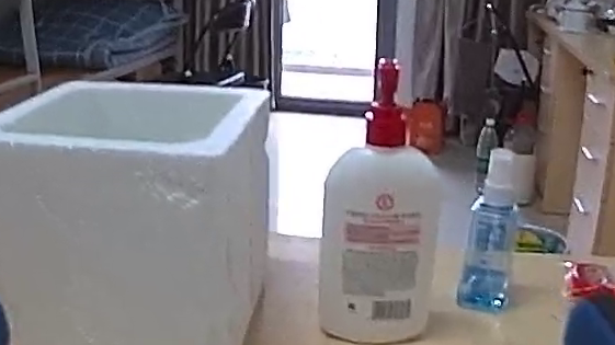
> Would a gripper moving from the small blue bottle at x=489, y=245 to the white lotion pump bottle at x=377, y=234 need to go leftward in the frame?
yes
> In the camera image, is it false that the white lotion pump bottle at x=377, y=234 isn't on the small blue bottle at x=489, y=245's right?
no
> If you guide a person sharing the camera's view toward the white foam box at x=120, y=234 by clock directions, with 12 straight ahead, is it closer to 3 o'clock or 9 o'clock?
9 o'clock
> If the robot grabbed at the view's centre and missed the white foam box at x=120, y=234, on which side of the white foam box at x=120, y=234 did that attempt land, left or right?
right
